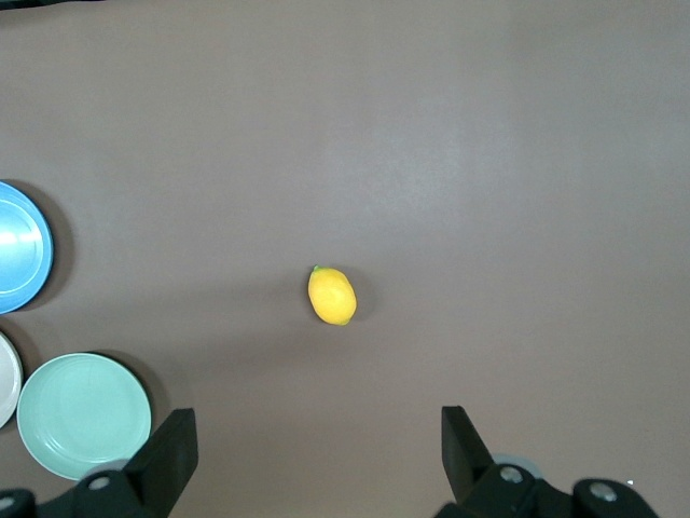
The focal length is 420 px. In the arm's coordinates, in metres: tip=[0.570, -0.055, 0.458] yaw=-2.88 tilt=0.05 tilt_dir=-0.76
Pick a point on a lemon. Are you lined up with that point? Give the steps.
Lemon: at (331, 294)
Where the gripper would land: (344, 280)
Error right in the image: about -0.018 m
Error up in the image: about -0.017 m
Image right, in the arm's axes = (cos(yaw), sin(yaw)) = (cos(-2.88), sin(-2.88)) = (-0.966, -0.259)
Image up, in the arm's axes = (-sin(yaw), cos(yaw)) = (0.259, -0.966)
Move = error right * image right + error up * image up = -0.018 * (-0.966, -0.259) + (-0.017) * (0.259, -0.966) = (0.013, 0.021) m
Target = tip + move = (0.570, -0.055) + (0.013, 0.021) = (0.583, -0.034) m
Distance to move = sqrt(0.013^2 + 0.021^2) = 0.025 m
Lined up (within 0.02 m)? 0.025 >= 0.02, so no
